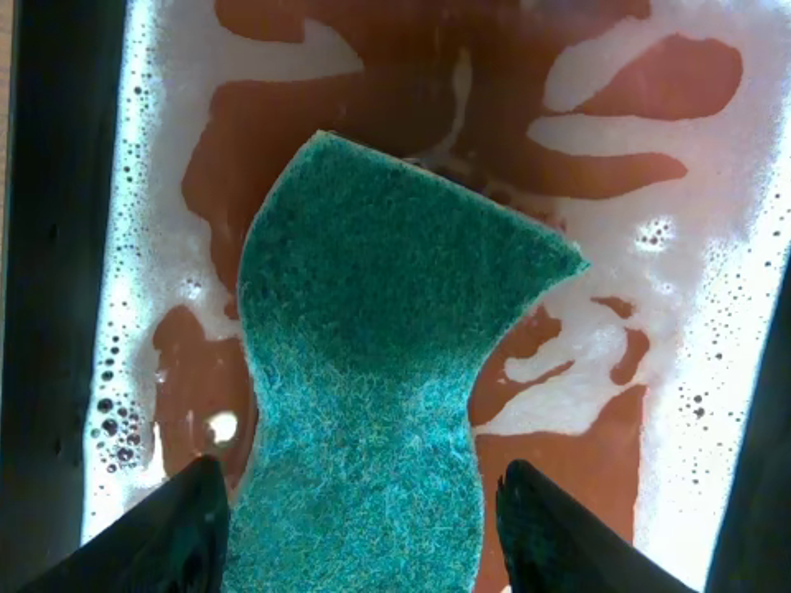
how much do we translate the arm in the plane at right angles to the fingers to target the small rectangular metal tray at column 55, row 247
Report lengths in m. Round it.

0.06 m left / 0.03 m up

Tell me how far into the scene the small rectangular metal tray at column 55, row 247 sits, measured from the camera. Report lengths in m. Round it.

0.11 m

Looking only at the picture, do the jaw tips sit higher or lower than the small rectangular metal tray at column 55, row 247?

lower

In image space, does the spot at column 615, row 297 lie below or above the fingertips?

above

